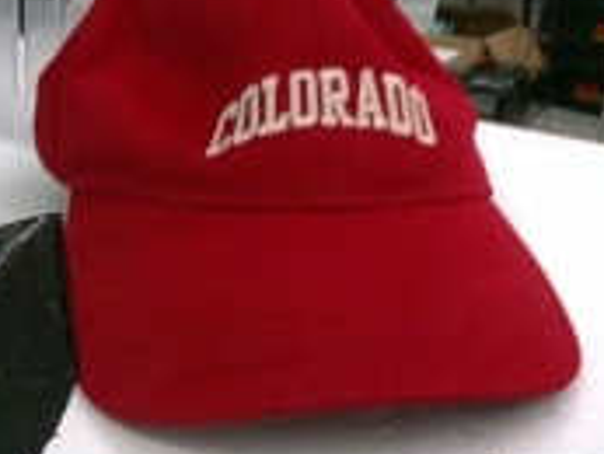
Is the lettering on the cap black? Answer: No, it's white.
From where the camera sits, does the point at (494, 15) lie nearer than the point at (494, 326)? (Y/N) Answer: N
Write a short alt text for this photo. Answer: A red baseball cap with "COLORADO" on the front sits on a white surface.
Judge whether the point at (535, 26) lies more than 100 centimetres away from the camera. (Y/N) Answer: Y
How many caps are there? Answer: One cap
